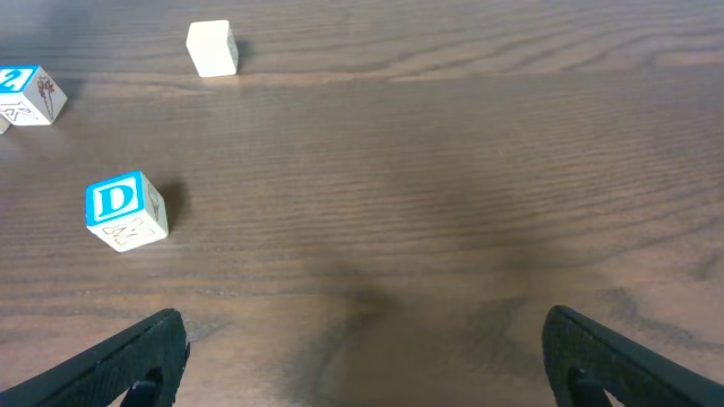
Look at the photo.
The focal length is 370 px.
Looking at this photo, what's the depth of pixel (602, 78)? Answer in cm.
Around 29.3cm.
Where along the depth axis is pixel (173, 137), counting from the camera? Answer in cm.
Approximately 26.0cm.
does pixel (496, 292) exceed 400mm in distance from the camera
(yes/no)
No
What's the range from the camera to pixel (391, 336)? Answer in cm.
Depth: 18.6cm.
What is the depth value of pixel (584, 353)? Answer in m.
That's 0.075m.
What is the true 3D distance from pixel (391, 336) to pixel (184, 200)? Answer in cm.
Straight line: 15.1cm.
